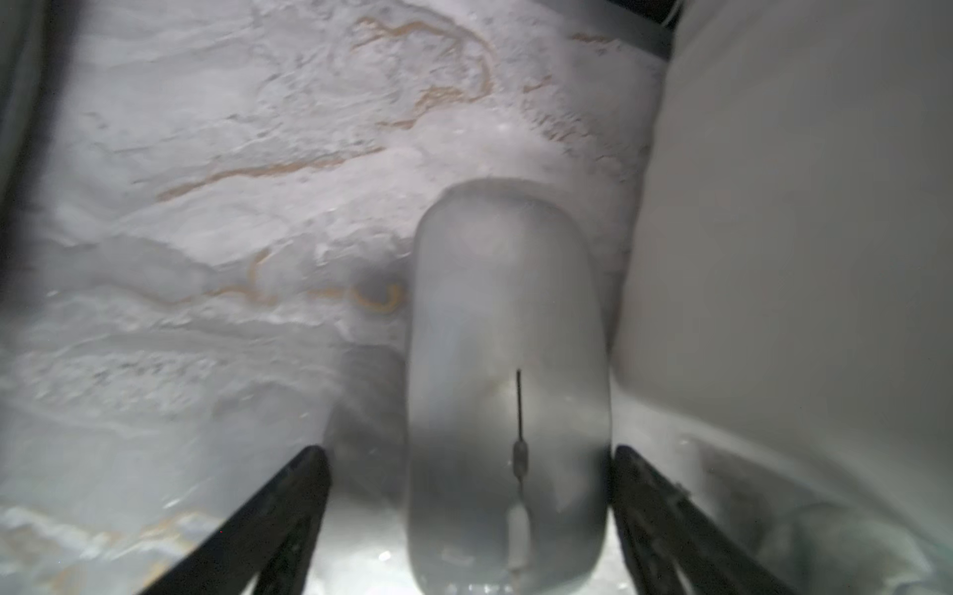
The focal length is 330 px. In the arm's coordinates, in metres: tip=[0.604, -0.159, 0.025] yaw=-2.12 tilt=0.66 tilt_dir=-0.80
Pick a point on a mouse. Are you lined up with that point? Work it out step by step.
Mouse: at (508, 387)
Going straight down, the gripper lands at: (472, 475)
Error right in the image ~ 0.006 m
Error up in the image ~ 0.024 m
Image right, in the arm's axes = (cos(yaw), sin(yaw)) = (cos(-2.12), sin(-2.12)) = (-0.522, -0.853)
Image up, in the arm's axes = (-sin(yaw), cos(yaw)) = (0.853, -0.522)
Move = error right * image right + error up * image up = 0.006 * (-0.522, -0.853) + 0.024 * (0.853, -0.522) = (0.017, -0.018) m
Goal = tip + move = (0.604, -0.159) + (0.017, -0.018) = (0.621, -0.177) m
Length of the move = sqrt(0.017**2 + (-0.018)**2) = 0.025 m
Lined up (within 0.02 m)? 0.025 >= 0.02, so no
